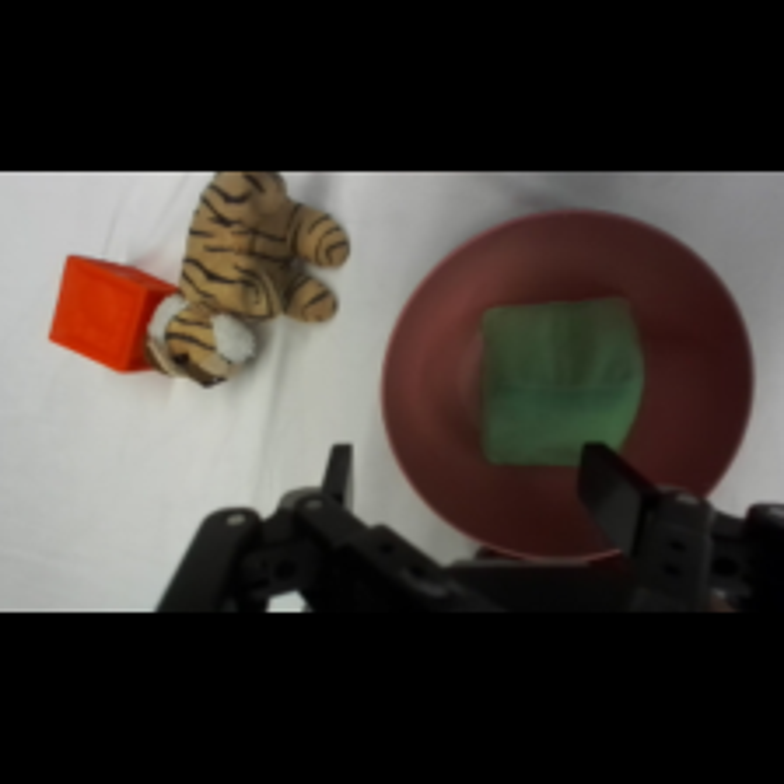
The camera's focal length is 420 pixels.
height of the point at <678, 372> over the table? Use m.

Roughly 0.025 metres.

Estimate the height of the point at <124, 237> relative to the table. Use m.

Roughly 0.000 metres.

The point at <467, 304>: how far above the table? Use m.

Roughly 0.020 metres.

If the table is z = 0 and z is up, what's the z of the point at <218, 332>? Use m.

Roughly 0.048 metres.

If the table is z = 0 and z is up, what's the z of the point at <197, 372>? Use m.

Roughly 0.046 metres.

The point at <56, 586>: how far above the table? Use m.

Roughly 0.000 metres.

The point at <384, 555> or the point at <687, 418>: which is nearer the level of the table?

The point at <687, 418>.

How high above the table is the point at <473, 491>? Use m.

Roughly 0.033 metres.

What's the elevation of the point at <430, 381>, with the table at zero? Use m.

Roughly 0.021 metres.

